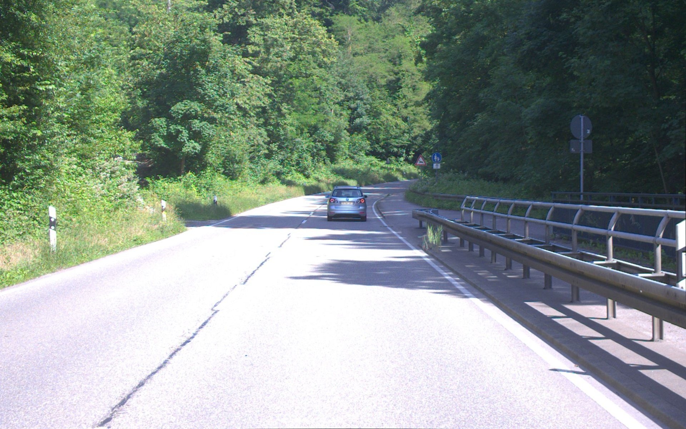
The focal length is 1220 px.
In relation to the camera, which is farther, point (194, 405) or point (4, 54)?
point (4, 54)

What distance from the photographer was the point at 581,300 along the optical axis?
15.3 meters

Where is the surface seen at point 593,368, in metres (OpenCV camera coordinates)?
(2.15, 1.33, 10.40)

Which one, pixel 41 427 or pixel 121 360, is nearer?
pixel 41 427

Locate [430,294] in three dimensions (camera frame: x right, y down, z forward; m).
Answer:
(1.31, 1.22, 17.88)

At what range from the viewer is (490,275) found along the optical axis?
20442 millimetres

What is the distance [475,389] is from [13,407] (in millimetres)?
3445

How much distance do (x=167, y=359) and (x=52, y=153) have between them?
18.1 meters

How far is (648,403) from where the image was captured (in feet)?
28.1

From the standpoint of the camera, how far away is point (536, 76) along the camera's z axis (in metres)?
57.0

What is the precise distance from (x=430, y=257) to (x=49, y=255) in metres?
8.10

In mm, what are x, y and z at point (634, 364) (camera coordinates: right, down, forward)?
(2455, 1274, 10218)

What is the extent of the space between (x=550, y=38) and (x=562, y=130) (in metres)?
3.60

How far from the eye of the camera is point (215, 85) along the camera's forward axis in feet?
207

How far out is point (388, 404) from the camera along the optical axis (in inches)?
347

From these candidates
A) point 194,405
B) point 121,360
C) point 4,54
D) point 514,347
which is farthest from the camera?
point 4,54

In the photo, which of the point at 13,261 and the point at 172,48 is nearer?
the point at 13,261

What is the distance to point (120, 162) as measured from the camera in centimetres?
4572

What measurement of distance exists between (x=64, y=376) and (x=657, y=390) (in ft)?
15.6

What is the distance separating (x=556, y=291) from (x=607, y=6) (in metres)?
22.6

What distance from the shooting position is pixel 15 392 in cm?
940

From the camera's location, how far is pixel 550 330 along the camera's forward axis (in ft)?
42.1

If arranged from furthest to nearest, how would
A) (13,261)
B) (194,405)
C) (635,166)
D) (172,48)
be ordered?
1. (172,48)
2. (635,166)
3. (13,261)
4. (194,405)
